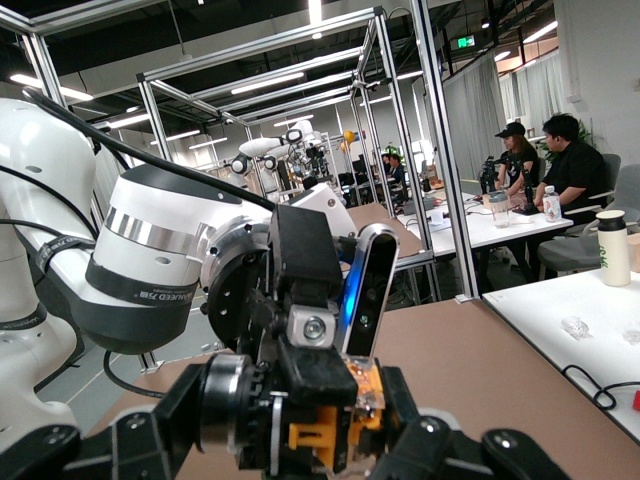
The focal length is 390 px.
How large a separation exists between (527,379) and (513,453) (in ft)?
2.874

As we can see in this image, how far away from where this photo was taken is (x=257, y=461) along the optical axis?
0.123 m

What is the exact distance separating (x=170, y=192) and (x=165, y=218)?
2.1 centimetres

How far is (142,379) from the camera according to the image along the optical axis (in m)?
1.302

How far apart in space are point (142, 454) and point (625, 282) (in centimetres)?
140.4

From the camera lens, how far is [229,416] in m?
0.124

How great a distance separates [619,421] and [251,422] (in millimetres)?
813

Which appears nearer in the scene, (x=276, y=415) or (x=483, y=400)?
(x=276, y=415)

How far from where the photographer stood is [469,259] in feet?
4.226

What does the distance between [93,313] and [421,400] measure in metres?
0.738

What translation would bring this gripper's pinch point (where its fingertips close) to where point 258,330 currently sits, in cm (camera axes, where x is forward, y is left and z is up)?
(1.3, 1.8, 1.9)

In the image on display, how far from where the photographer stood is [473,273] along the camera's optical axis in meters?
1.299

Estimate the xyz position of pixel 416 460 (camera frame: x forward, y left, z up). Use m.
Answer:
(0.093, -0.023, -0.053)

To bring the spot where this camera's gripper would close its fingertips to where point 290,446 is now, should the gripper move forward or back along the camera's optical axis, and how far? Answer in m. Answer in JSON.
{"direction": "back", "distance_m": 0.044}

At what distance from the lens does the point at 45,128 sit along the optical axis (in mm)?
419

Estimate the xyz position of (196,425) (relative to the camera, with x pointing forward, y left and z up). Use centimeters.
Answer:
(13.6, 4.4, -6.5)

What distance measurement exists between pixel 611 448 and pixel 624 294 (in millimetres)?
631

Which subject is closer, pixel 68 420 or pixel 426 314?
pixel 68 420

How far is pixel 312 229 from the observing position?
0.566 ft

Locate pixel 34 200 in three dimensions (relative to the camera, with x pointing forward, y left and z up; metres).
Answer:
(0.397, 0.298, 0.043)

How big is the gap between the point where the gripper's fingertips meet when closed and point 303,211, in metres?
0.076

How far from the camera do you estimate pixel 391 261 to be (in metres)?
0.196

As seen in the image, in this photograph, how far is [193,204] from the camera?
0.993 ft

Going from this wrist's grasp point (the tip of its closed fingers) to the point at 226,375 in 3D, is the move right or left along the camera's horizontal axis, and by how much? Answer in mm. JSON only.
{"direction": "left", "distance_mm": 22}

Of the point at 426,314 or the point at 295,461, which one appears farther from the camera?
the point at 426,314

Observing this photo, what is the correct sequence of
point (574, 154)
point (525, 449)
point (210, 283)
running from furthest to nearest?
point (574, 154) → point (210, 283) → point (525, 449)

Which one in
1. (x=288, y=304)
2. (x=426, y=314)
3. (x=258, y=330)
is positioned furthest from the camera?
(x=426, y=314)
